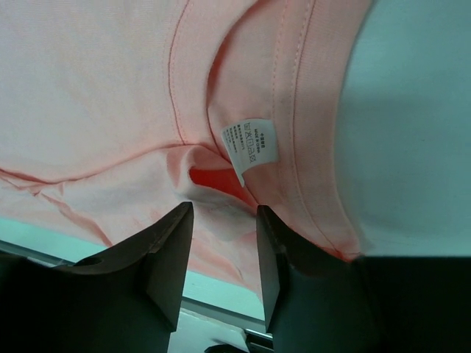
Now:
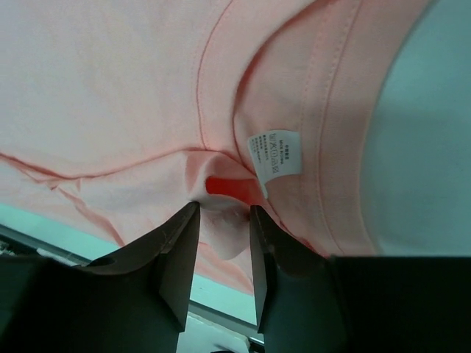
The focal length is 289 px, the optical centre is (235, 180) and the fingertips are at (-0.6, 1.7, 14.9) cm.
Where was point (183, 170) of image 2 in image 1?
[164, 167]
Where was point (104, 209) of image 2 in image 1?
[90, 212]
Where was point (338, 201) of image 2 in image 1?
[316, 186]
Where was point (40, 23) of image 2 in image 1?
[6, 25]
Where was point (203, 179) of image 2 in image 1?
[186, 173]
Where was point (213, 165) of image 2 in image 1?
[190, 157]
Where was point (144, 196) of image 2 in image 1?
[127, 196]
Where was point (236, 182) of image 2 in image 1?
[216, 173]
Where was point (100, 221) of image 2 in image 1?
[87, 224]
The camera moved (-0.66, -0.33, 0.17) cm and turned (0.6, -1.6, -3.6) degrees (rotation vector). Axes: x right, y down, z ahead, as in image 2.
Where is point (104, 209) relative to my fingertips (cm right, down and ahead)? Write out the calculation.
In image 1: (90, 212)
Lens distortion: small
With the camera's turn undone = (90, 212) rotated by (-0.6, 1.6, 3.6) degrees = (98, 206)
Disparity in x = 98 - 104 = -6 px, too small to triangulate
Depth ≈ 24.9 cm
Right of the camera = (x - centre x) × depth / focal length = (104 - 235) × 24.9 / 289 = -11.3 cm
Down from the camera = (y - centre y) × depth / focal length = (209 - 180) × 24.9 / 289 = 2.5 cm
Offset = (right, down, depth) - fingertips = (-11.3, 2.5, 24.9) - (-0.6, 1.7, 14.9) = (-10.7, 0.8, 10.0) cm
Between the fingers? no
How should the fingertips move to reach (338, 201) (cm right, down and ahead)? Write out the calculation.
In image 1: (316, 186)
Lens distortion: small
With the camera's turn undone = (316, 186) rotated by (-0.6, 1.6, 3.6) degrees = (324, 194)
Disparity in x = 324 - 338 = -14 px
Pixels from centre = 324 - 235 = 89 px
Depth = (focal length × move right - pixels from centre × move ahead) / disparity = (289 × (-0.66) - 89 × 0.17) / (-14) = (-190.74 - 15.13) / (-14) = -205.87 / (-14) = 14.7 cm
Right of the camera = (x - centre x) × depth / focal length = (338 - 235) × 14.7 / 289 = 5.2 cm
Down from the camera = (y - centre y) × depth / focal length = (201 - 180) × 14.7 / 289 = 1.1 cm
Offset = (right, down, depth) - fingertips = (5.2, 1.1, 14.7) - (-0.6, 1.7, 14.9) = (5.8, -0.6, -0.2) cm
Between the fingers? no
